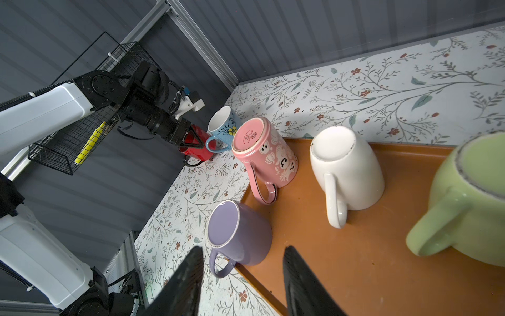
**Question:** In this gripper-camera view, which is closer to the fingertips: the blue mug at column 225, row 123 or the purple mug at column 239, row 231?
**Answer:** purple mug

**Question:** how far and which way, in camera directions (left/right, up/down, forward/back), is the orange tray at column 362, row 261 from the purple mug at column 239, row 231? In m, please.
**Answer:** 0.155 to the right, 0.019 down, 0.042 back

